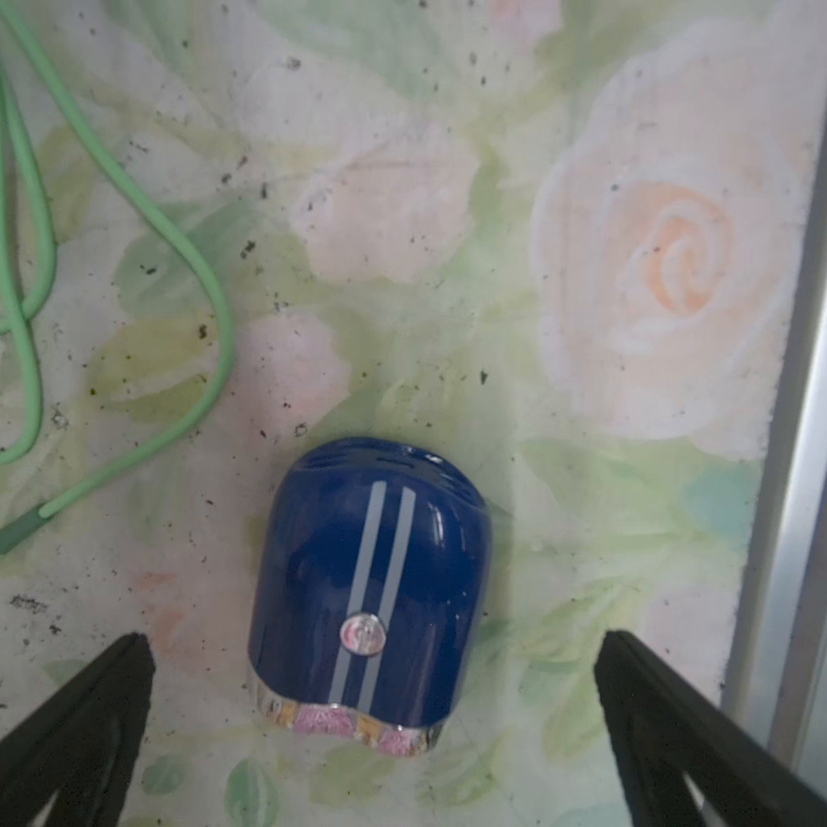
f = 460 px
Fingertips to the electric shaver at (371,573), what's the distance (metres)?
0.017 m from the fingertips.
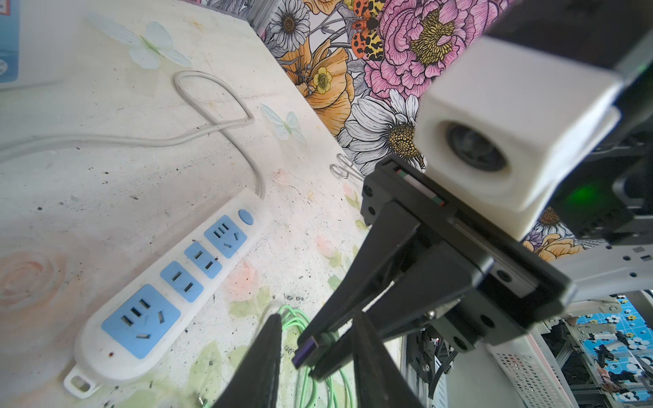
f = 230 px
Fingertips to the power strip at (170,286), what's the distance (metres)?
0.148 m from the fingertips.
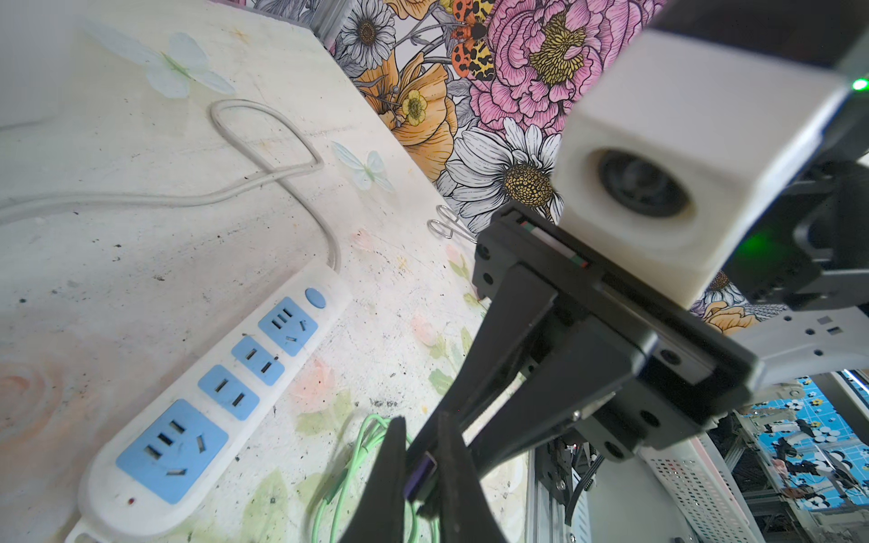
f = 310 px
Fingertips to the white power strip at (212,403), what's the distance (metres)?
0.149 m from the fingertips.
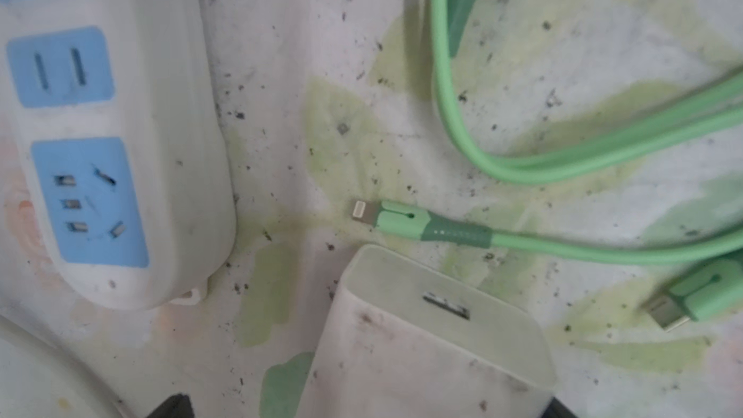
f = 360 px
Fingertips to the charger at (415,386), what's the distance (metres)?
0.021 m from the fingertips.
